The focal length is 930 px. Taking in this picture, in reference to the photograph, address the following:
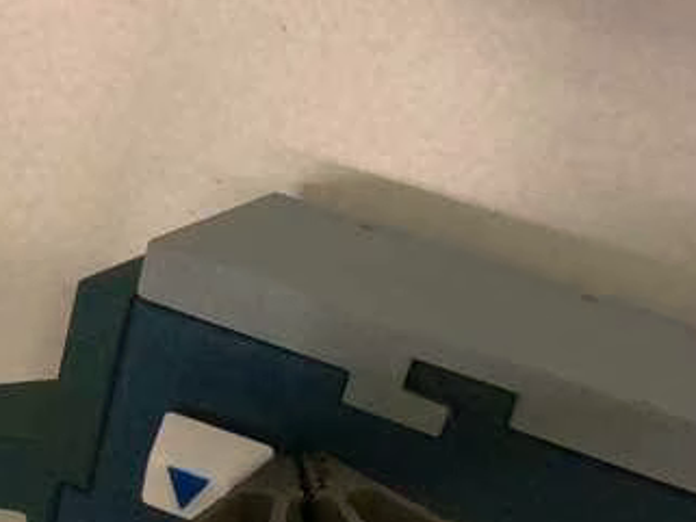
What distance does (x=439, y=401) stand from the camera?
0.464 feet

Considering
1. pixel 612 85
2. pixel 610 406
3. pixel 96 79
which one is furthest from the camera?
pixel 96 79

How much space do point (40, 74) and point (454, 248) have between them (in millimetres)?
117

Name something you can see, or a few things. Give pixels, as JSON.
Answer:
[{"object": "top slider", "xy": [200, 479]}]

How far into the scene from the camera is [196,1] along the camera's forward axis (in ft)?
0.744

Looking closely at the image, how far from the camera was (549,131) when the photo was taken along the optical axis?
217 mm

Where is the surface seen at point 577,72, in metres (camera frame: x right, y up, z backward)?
(0.049, 0.041, -0.214)

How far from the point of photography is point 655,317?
0.201 metres

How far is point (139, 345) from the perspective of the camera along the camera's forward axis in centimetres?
14.9

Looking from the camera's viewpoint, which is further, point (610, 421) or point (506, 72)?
point (506, 72)

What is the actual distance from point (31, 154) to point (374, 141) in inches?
3.61

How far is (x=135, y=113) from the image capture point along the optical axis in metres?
0.234

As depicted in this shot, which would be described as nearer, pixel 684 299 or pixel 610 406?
pixel 610 406

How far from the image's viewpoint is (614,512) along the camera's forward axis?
13.9cm

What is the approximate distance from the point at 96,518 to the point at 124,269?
4.4 cm

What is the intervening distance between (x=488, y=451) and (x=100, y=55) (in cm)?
14.9

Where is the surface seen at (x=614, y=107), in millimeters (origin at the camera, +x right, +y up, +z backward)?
(57, 33, -213)

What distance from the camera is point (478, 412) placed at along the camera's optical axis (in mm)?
141
